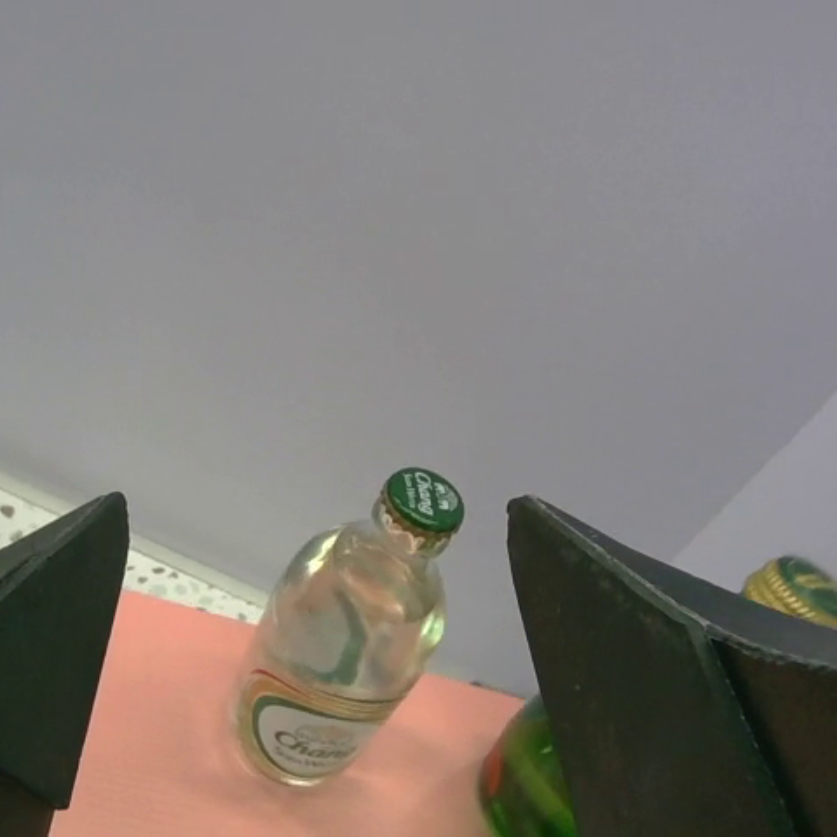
The distance separating the gold cap at (797, 590) from the fingertips is 6.8 inches.
